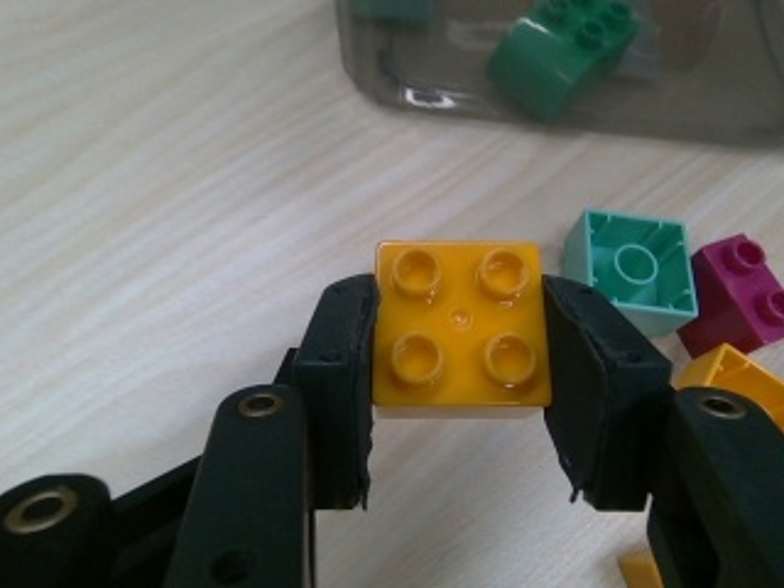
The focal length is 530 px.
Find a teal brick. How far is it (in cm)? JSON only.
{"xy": [625, 251], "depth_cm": 15.8}
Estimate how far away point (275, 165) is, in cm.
18.6
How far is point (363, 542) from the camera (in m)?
0.138
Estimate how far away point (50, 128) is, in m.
0.184
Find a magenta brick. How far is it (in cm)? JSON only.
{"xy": [748, 317], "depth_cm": 14.4}
